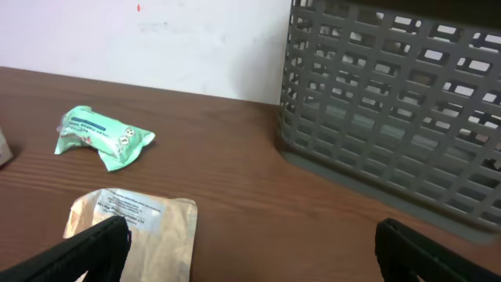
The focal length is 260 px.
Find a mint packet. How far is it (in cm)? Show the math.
Position in the image: (98, 137)
Edges: (59, 126), (140, 152)
Apparent span = sqrt((140 - 59)**2 + (152 - 126)**2) = 85 px
Real span ~ 11.3 cm
Depth = focal length * real span / apparent span = 260 * 11.3 / 85 = 34.6 cm
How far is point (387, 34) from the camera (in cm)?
26.6
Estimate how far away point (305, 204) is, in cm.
35.2
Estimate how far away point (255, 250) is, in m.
0.280
